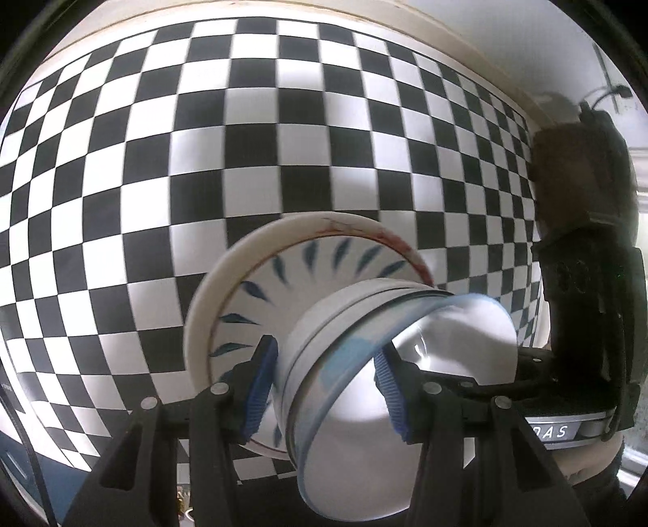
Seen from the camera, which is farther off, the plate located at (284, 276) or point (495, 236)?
point (495, 236)
